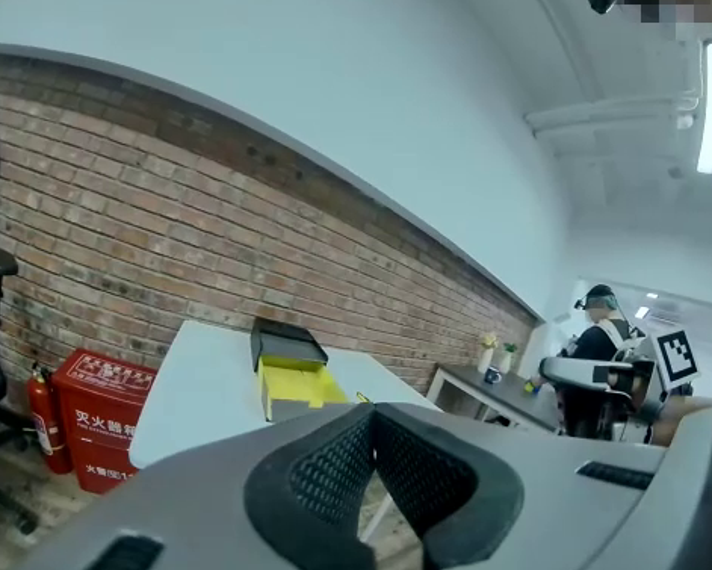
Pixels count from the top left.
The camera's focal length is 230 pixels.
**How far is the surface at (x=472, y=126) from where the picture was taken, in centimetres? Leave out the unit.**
104.5

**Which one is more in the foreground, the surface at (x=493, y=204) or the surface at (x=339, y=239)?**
surface at (x=339, y=239)

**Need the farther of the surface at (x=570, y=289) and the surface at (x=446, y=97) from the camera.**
surface at (x=570, y=289)

